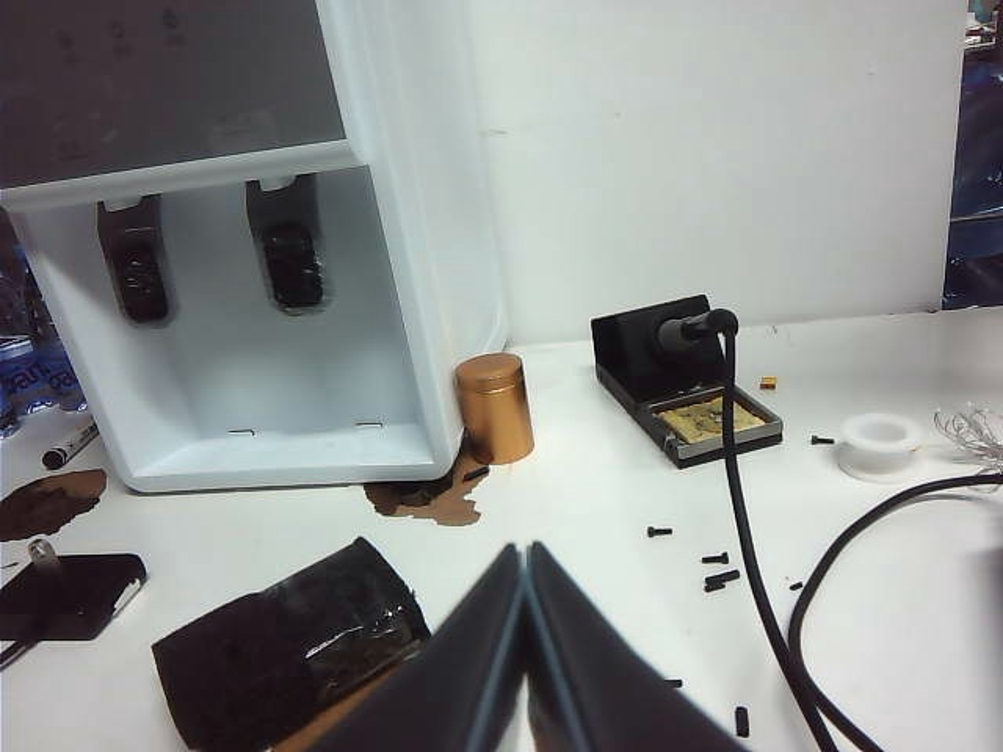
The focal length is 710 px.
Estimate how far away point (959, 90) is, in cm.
52.5
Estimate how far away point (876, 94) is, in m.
0.534
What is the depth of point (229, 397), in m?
0.515
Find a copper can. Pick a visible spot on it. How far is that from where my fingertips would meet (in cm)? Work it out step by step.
Where the fingertips would meet: pixel (444, 651), depth ≈ 9.6 cm
Copper can: pixel (489, 379), depth ≈ 45.0 cm
Ahead = object depth - fingertip depth = 45.0 - 9.6 = 35.4 cm
Right of the fingertips ≈ -0.4 cm
Down from the fingertips ≈ -3.3 cm
Total distance = √(ahead² + right² + down²) = √(35.4² + (-0.4)² + (-3.3)²) = 35.6 cm
